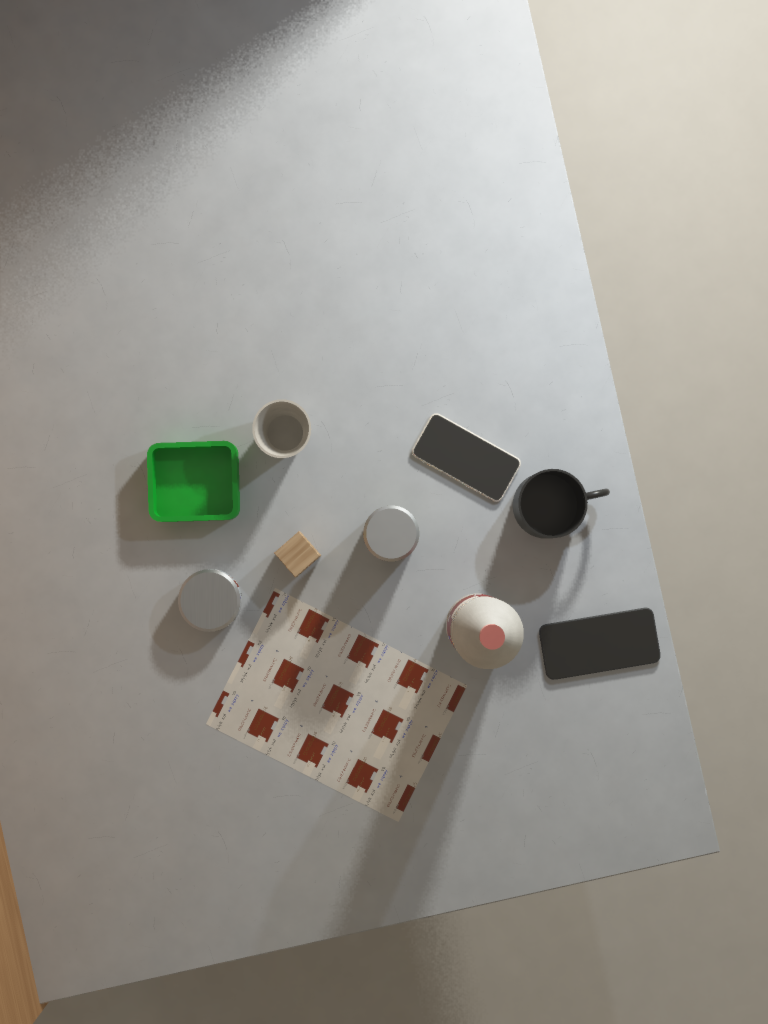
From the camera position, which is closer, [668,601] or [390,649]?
[390,649]

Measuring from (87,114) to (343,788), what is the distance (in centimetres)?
99.8

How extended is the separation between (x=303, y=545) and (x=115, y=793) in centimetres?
43.2

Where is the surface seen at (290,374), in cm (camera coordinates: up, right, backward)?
(19.0, -12.9, -230.1)

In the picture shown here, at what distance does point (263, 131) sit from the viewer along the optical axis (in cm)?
230.9

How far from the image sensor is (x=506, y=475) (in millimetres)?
2289

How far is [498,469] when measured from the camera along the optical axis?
7.512 feet

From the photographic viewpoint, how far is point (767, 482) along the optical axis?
2936 millimetres

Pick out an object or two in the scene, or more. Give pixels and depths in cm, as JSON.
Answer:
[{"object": "can", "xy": [209, 600], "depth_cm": 225.8}, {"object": "phone", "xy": [466, 457], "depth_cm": 229.0}]

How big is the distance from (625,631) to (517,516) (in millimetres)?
222

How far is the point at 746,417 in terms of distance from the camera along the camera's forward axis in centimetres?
293.8

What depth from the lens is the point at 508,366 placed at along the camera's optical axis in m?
2.301

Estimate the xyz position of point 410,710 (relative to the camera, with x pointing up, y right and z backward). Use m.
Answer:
(-0.273, 0.036, -2.290)

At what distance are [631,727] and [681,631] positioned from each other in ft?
2.201

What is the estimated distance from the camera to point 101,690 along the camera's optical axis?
229.0 centimetres

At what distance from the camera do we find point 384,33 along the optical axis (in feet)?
7.585

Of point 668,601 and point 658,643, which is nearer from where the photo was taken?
point 658,643
